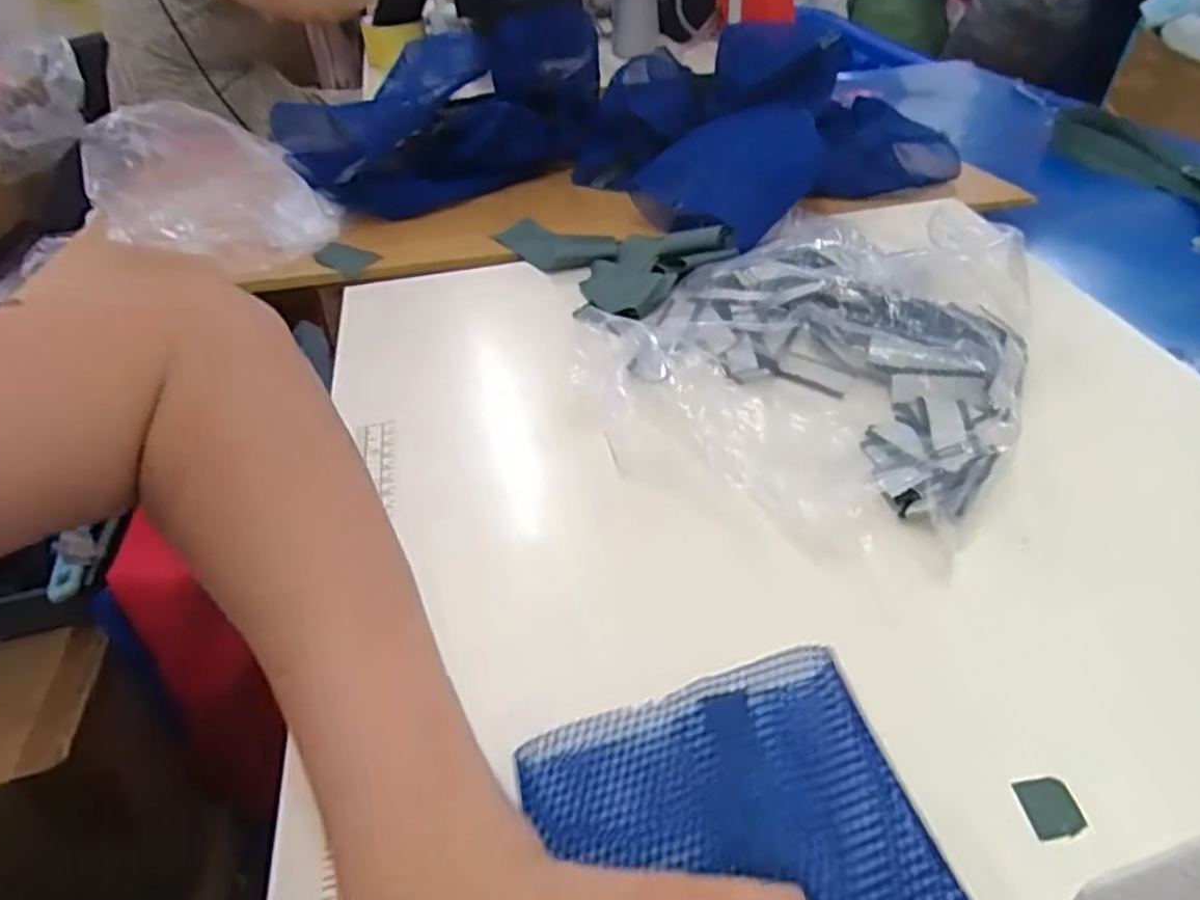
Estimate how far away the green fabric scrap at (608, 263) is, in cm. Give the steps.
Endpoints: (498, 243), (736, 251)
Physical size ≈ 18.4 cm
Size in pixels = √((736 − 498)² + (251 − 243)²) = 238 px
Focal length ≈ 760 px
Distance from the camera = focal length × physical size / size in pixels = 760 × 18.4 / 238 = 58.8 cm
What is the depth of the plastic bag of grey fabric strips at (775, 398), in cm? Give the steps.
Endpoints: (576, 375), (1025, 375)
Physical size ≈ 28.2 cm
Size in pixels = 1025 − 576 = 449 px
Distance from the camera = focal length × physical size / size in pixels = 760 × 28.2 / 449 = 47.7 cm
